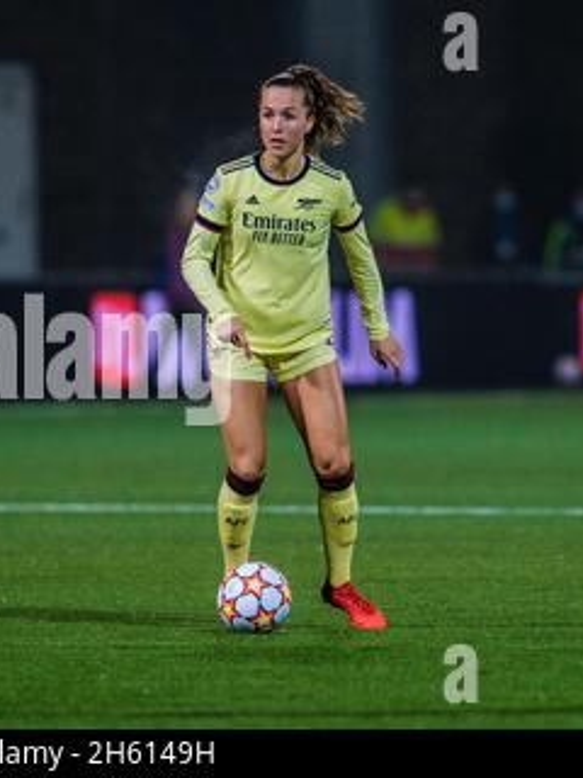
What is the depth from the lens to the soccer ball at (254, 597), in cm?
1077.3
